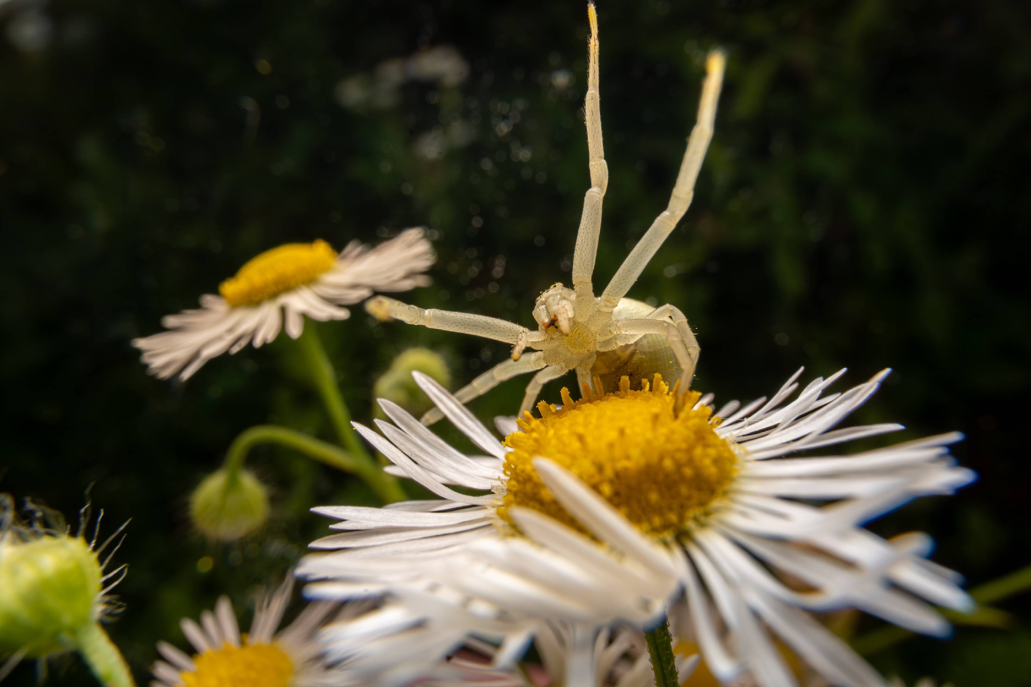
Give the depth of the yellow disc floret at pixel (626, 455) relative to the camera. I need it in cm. about 2.3 centimeters
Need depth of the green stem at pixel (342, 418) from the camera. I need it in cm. about 4.0 centimeters
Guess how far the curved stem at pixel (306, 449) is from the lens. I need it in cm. about 3.9 centimeters
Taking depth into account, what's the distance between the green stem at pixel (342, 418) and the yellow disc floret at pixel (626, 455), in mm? about 21 millimeters
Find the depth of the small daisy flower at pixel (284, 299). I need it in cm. about 3.9 centimeters
